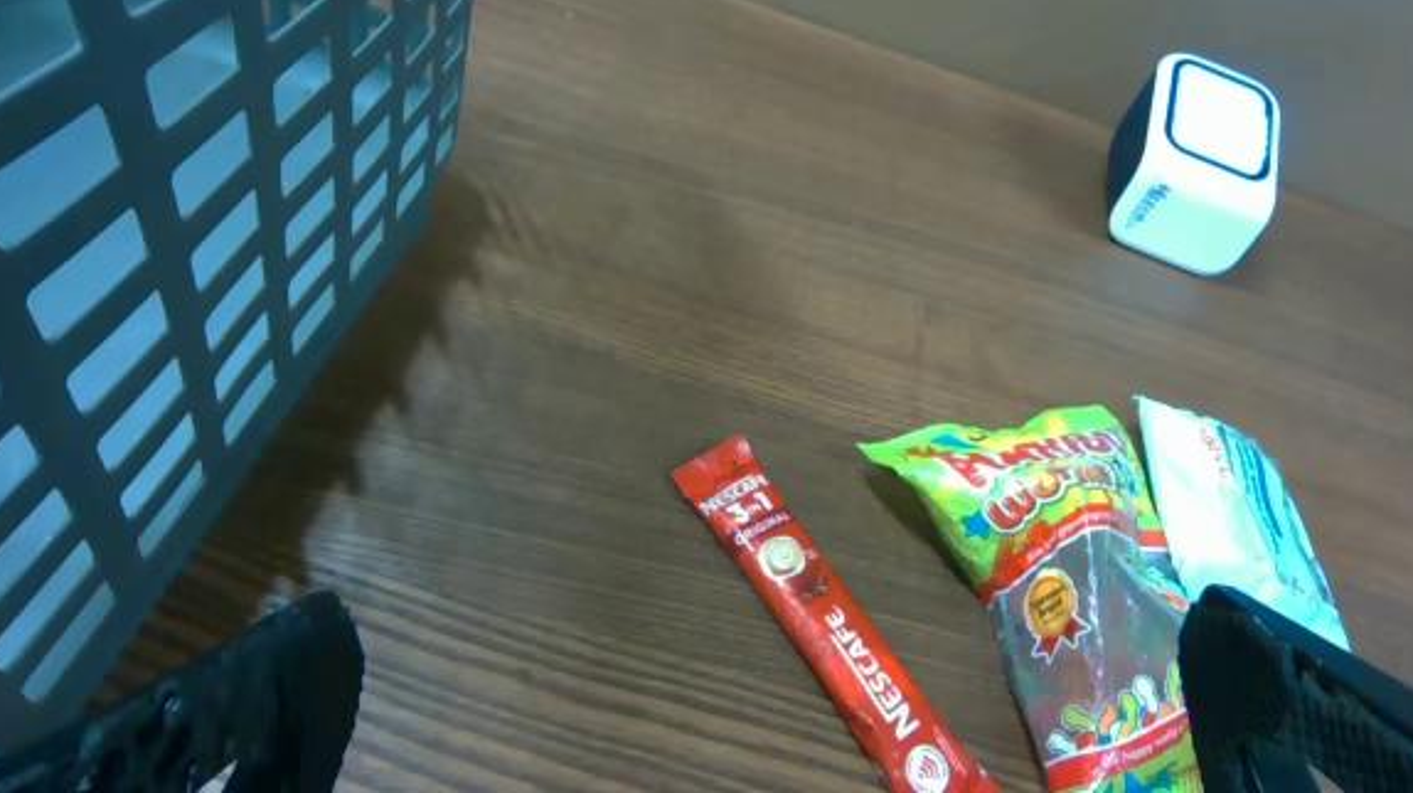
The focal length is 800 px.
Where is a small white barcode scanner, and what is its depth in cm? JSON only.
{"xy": [1197, 141], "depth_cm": 49.6}
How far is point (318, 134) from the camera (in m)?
0.231
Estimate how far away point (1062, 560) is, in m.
0.296
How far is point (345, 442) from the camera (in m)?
0.292
